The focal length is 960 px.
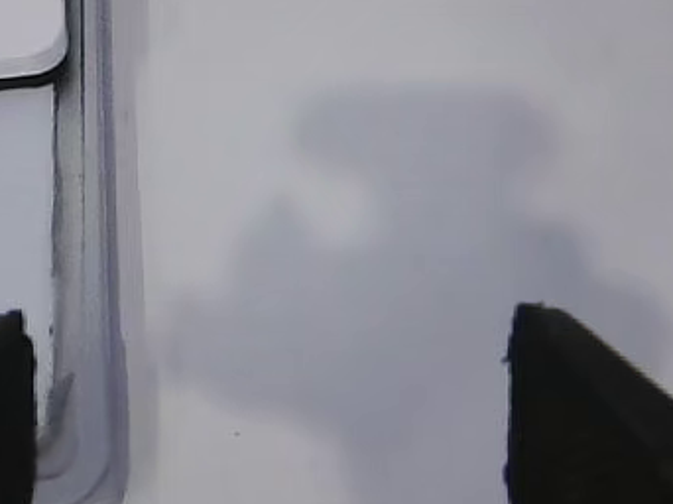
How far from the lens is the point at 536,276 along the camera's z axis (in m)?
0.360

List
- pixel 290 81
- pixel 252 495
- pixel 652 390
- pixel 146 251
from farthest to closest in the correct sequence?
pixel 290 81 → pixel 146 251 → pixel 252 495 → pixel 652 390

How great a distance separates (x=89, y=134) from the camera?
1.211ft

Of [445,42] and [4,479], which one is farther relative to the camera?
[445,42]

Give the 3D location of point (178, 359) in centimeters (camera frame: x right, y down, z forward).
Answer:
(-5.5, 3.7, 33.5)

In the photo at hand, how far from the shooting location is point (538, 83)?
1.340 ft

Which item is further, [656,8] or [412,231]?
[656,8]

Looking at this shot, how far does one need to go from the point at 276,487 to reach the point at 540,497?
212 mm

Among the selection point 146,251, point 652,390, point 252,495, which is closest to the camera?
point 652,390

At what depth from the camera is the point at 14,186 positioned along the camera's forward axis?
1.168 ft

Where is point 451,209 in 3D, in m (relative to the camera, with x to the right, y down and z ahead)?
(0.044, -0.016, 0.373)

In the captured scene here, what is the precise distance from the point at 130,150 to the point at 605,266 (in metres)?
0.187

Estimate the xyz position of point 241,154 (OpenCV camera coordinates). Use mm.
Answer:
(-38, -39, 382)

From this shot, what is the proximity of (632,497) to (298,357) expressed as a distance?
252mm

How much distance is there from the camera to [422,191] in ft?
1.237

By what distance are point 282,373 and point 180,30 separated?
16.7cm

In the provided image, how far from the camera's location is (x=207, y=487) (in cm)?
31.4

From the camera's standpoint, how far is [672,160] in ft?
1.282

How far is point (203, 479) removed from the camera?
0.315m

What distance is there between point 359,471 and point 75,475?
0.294 feet

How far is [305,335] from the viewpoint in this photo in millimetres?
343

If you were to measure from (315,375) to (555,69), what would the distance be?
0.174m

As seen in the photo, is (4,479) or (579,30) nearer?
(4,479)
